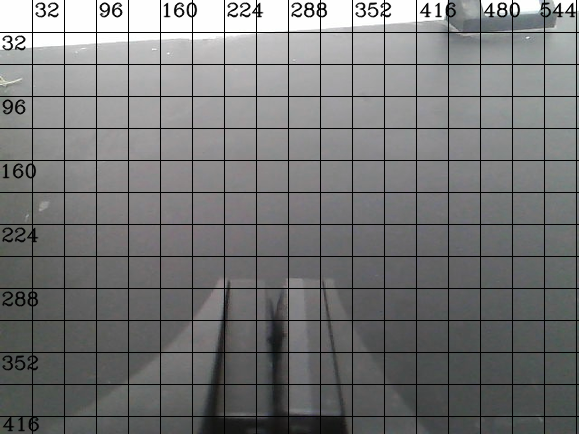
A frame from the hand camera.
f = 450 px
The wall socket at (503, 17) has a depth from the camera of 70.7 cm.
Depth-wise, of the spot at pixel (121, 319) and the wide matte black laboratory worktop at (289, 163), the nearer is the spot at pixel (121, 319).
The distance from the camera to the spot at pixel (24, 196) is 40.8 cm.
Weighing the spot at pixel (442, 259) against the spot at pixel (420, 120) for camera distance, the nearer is the spot at pixel (442, 259).
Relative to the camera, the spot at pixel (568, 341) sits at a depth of 24.4 cm.
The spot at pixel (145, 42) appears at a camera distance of 84.2 cm.
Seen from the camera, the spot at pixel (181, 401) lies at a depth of 6.9 cm.
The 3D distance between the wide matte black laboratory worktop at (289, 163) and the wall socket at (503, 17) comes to 50.7 cm.
